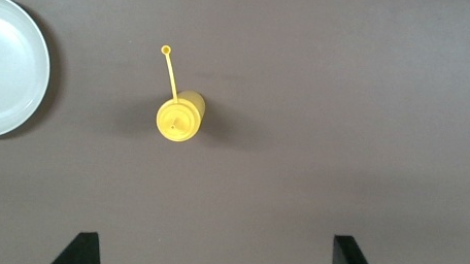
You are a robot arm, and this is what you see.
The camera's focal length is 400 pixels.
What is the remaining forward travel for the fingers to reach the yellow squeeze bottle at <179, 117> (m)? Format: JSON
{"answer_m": 0.264}
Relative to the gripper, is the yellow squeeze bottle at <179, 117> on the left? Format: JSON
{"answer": true}
